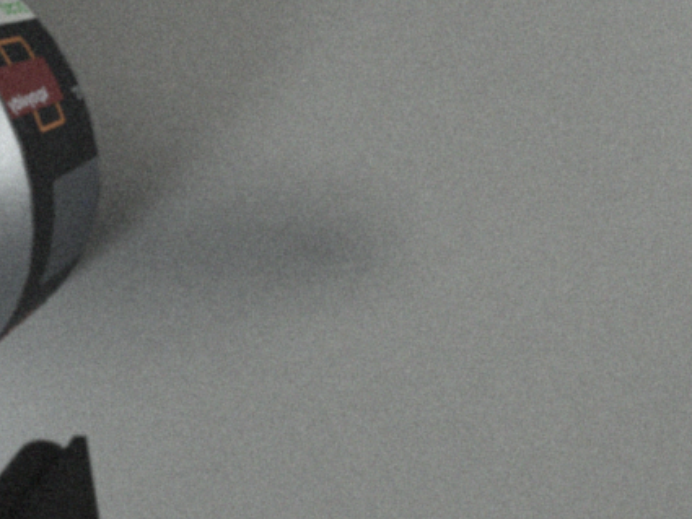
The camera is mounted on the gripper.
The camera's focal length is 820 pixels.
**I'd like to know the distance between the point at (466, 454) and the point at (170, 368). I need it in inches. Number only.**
2.7

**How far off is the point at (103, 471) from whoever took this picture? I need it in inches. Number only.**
7.7

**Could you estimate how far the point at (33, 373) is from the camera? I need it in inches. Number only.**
7.5

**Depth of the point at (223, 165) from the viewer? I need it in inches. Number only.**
6.5

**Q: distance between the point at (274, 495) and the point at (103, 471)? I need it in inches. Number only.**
1.6

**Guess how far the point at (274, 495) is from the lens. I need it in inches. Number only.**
7.6

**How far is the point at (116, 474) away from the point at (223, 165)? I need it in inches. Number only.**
3.1

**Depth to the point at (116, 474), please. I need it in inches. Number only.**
7.7

